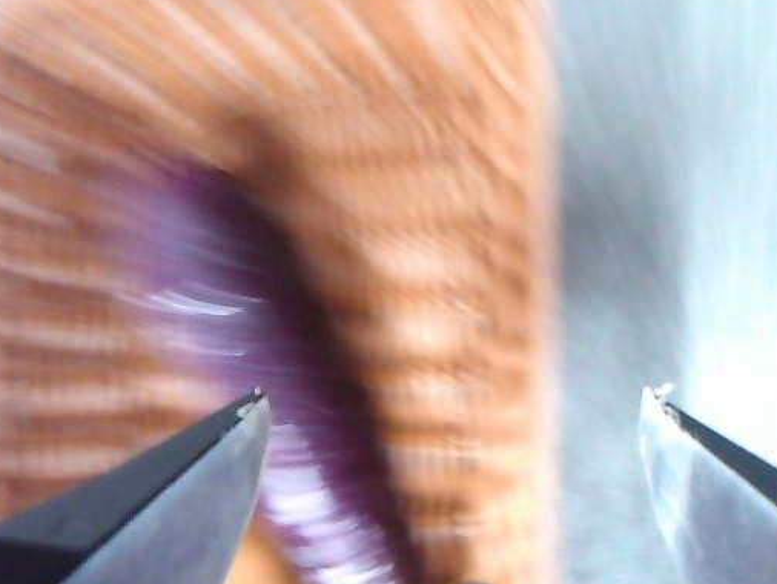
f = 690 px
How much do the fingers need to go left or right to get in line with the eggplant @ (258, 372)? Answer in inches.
2.2 in left.
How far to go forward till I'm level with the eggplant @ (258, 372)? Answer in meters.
0.047 m.
